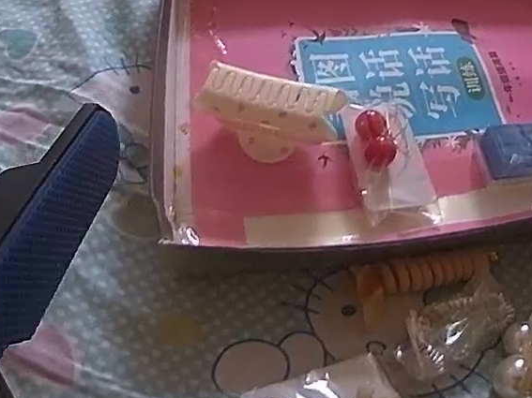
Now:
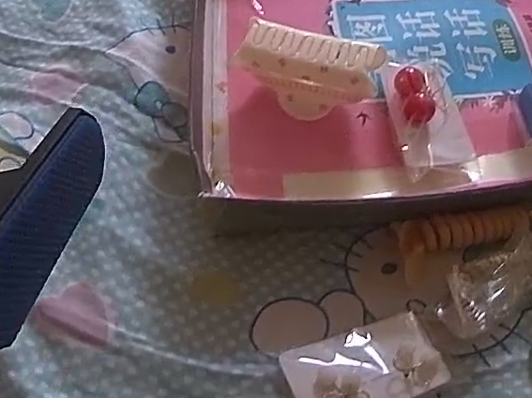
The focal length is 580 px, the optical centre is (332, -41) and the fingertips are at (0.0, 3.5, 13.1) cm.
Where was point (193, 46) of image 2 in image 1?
[156, 86]
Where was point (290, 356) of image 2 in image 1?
[251, 397]
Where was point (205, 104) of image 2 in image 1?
[167, 146]
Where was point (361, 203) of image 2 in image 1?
[320, 250]
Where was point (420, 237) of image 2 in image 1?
[379, 280]
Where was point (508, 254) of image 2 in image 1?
[467, 297]
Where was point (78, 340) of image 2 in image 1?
[46, 378]
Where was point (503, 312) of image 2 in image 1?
[462, 353]
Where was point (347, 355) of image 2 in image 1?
[307, 396]
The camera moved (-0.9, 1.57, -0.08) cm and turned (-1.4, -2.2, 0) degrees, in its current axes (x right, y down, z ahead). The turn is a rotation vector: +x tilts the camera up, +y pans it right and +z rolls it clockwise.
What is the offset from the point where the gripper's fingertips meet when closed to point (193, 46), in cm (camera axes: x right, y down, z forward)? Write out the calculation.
In image 1: (156, 86)
Lens distortion: too large to triangulate
Estimated depth: about 28.6 cm
Right of the camera: about -7.0 cm
Down from the camera: about 4.4 cm
Offset = (right, down, depth) - fingertips = (-7.0, 4.4, 28.6) - (0.0, 3.5, 13.1) = (-7.0, 0.9, 15.5) cm
Between the fingers? no
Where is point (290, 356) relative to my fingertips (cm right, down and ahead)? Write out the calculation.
In image 1: (251, 397)
Lens distortion: too large to triangulate
Estimated depth: about 19.5 cm
Right of the camera: about -1.7 cm
Down from the camera: about 16.2 cm
Offset = (right, down, depth) - fingertips = (-1.7, 16.2, 19.5) - (0.0, 3.5, 13.1) = (-1.7, 12.7, 6.4) cm
Between the fingers? no
